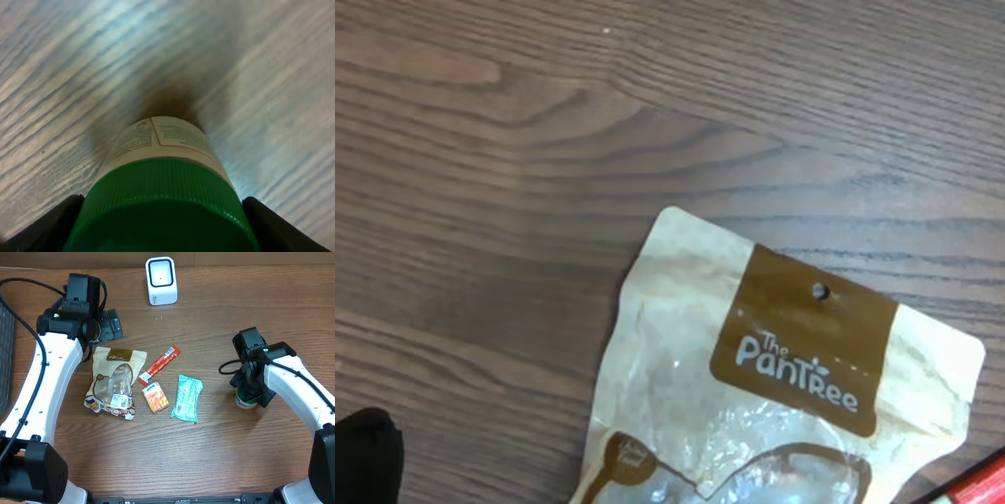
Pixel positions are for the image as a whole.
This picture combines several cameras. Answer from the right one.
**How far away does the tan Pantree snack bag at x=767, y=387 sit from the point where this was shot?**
~24.5 cm

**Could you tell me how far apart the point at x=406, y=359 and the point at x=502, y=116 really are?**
~11.5 cm

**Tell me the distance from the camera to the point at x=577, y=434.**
~28.0 cm

